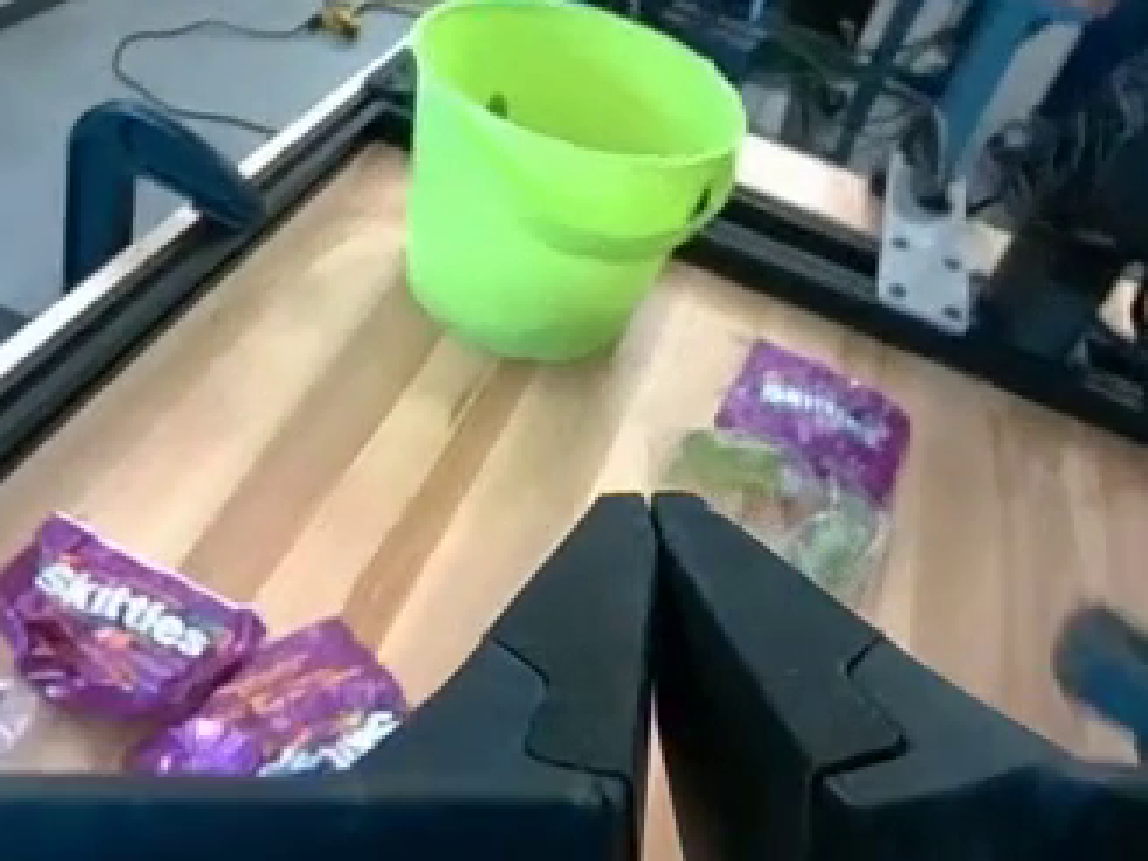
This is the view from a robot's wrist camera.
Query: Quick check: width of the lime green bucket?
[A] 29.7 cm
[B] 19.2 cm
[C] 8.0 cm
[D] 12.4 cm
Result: D
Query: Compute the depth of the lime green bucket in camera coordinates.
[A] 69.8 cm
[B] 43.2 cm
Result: B
